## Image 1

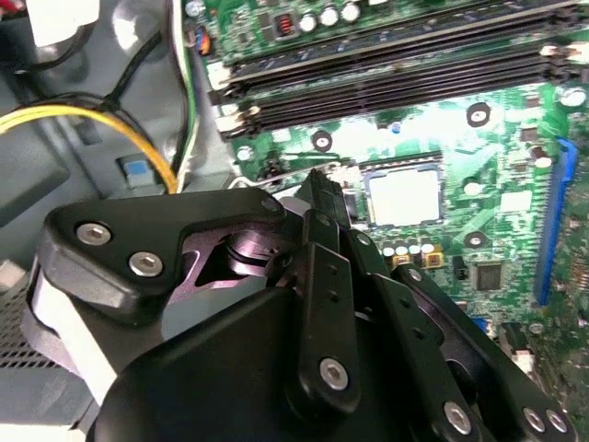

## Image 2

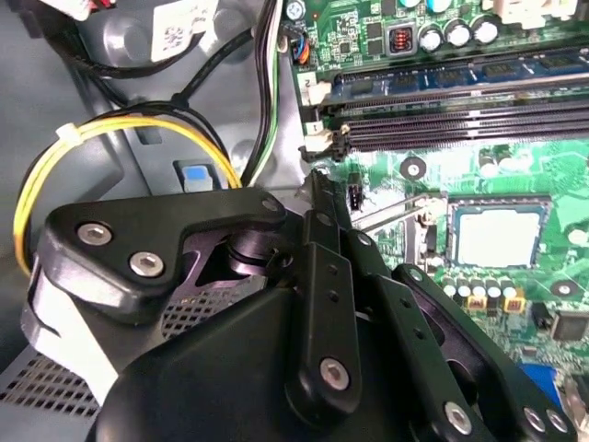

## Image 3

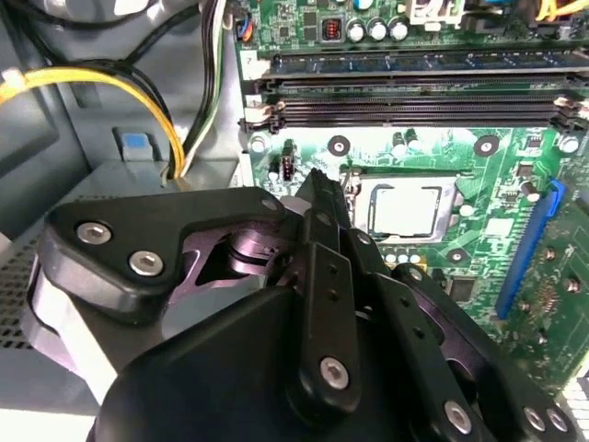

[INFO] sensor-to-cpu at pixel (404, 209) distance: 207 millimeters.
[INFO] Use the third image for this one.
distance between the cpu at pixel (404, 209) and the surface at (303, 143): 69 millimeters.
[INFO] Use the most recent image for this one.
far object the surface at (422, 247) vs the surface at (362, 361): The surface at (422, 247).
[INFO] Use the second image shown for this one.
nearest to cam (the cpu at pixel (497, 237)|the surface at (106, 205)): The surface at (106, 205).
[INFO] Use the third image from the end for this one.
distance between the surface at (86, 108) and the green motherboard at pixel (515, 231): 223 millimeters.
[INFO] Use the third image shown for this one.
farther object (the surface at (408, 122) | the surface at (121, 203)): The surface at (408, 122).
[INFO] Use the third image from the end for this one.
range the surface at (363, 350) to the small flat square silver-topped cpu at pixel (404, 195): 127 millimeters.
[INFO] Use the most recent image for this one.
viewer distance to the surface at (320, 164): 203 millimeters.
